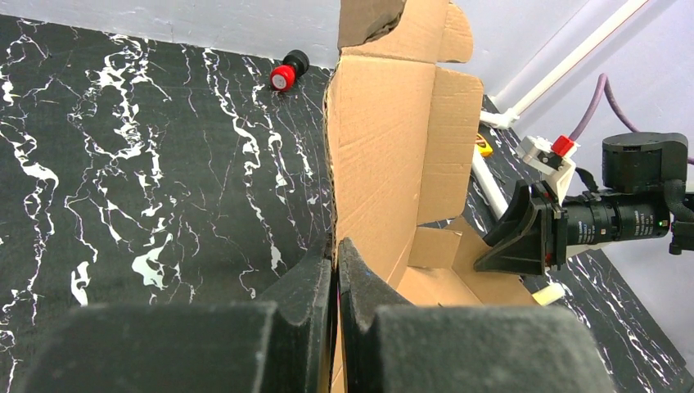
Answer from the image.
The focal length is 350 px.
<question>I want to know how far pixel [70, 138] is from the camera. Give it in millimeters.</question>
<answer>Around 364 millimeters</answer>
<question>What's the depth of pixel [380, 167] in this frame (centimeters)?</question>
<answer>Around 20.6 centimeters</answer>
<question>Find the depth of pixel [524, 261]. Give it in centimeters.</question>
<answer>Around 42.7 centimeters</answer>
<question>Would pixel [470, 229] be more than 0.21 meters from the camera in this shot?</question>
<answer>Yes</answer>
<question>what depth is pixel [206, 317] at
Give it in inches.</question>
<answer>Around 1.3 inches</answer>
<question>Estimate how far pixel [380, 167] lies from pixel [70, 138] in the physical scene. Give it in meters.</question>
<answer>Around 0.346 meters</answer>
